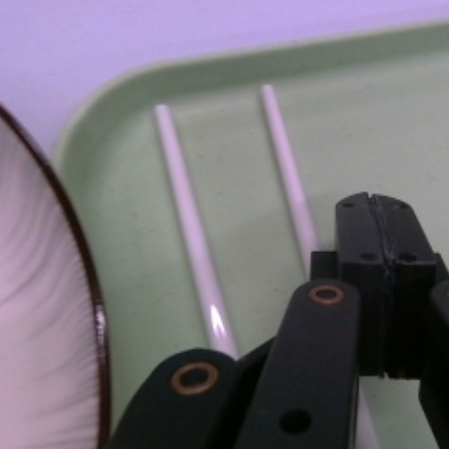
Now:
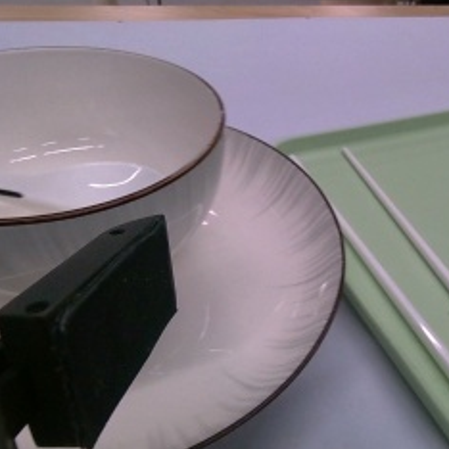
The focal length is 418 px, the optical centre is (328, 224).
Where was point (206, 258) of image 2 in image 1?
out of view
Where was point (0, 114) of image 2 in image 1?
out of view
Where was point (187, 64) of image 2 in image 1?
out of view
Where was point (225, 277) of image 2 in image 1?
out of view
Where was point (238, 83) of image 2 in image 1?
out of view
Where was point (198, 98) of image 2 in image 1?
out of view
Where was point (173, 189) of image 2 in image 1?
out of view
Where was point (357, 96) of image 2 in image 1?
out of view
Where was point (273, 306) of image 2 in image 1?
out of view
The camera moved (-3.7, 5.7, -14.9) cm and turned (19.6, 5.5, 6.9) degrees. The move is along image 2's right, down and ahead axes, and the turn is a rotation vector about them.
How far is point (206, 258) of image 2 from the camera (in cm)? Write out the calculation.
Match in image 1: out of view, so can't triangulate
Depth by eye ~ 19.4 cm
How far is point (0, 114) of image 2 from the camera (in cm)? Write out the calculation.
Match in image 1: out of view, so can't triangulate
Depth by eye ~ 16.8 cm
